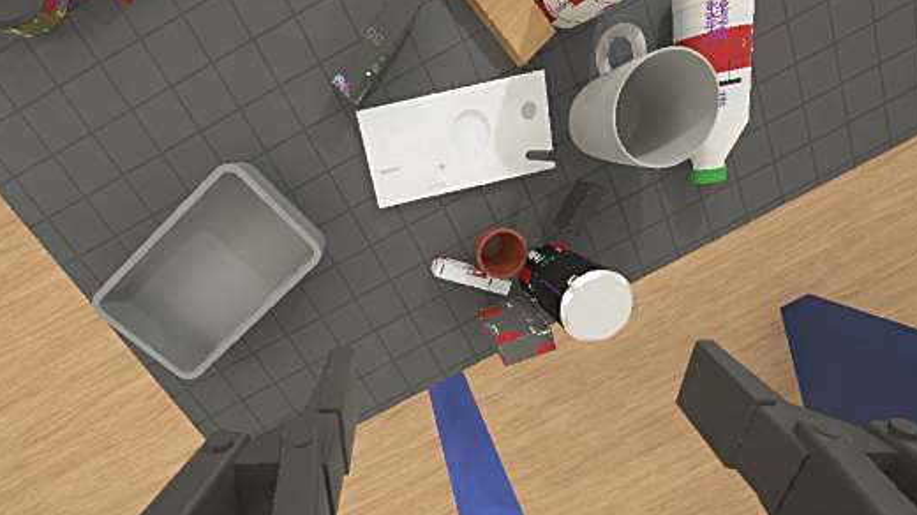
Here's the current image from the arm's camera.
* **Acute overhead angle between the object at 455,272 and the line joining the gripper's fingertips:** 18 deg
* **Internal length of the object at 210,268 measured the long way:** 7 inches
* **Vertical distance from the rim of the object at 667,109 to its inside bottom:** 4 inches
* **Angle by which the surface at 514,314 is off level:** 90 deg
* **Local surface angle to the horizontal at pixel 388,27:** 1 deg
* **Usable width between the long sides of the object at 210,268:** 4 inches
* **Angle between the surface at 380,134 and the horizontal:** 0 deg
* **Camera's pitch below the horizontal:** 73 deg
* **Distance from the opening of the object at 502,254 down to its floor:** 2 inches
